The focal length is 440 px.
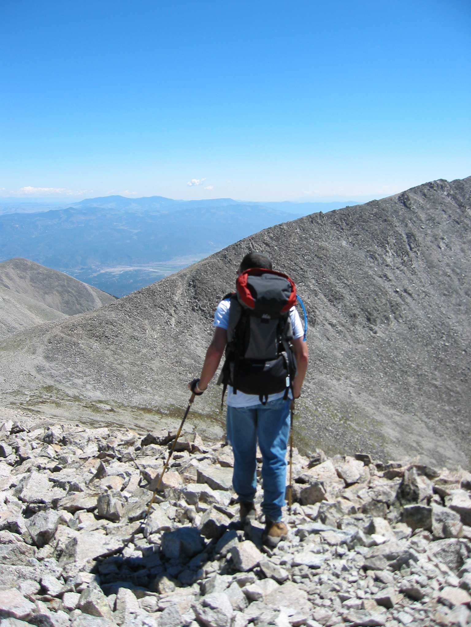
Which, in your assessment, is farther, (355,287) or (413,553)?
(355,287)

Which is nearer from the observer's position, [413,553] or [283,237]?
[413,553]

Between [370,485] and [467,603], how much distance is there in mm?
4375

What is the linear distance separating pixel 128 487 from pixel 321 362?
126ft

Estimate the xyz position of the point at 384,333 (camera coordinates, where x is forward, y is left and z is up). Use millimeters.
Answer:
(51125, -17331, -2298)

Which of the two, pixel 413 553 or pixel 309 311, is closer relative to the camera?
pixel 413 553

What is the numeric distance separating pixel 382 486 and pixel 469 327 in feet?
171

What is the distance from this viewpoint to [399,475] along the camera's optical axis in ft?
31.5

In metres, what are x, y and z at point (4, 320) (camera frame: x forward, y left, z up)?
(68.31, 35.87, -1.07)

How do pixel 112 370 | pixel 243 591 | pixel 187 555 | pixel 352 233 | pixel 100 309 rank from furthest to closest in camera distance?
pixel 352 233
pixel 100 309
pixel 112 370
pixel 187 555
pixel 243 591

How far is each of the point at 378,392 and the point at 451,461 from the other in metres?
8.81

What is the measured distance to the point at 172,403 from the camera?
36094 mm

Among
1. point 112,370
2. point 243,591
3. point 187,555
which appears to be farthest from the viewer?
point 112,370

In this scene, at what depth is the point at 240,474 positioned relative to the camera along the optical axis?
21.2ft

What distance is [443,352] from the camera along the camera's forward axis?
50.0 metres

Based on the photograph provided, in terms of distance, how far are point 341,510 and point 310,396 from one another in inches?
1366

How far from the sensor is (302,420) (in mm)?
37750

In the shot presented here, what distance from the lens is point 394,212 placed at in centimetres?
6675

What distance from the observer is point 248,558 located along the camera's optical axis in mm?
5523

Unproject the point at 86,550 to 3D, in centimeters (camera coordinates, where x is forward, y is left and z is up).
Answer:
(595, 201, -321)

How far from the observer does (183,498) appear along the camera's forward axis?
7.71 meters

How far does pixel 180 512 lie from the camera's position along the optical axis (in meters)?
7.03

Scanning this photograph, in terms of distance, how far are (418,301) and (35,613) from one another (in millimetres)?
57921
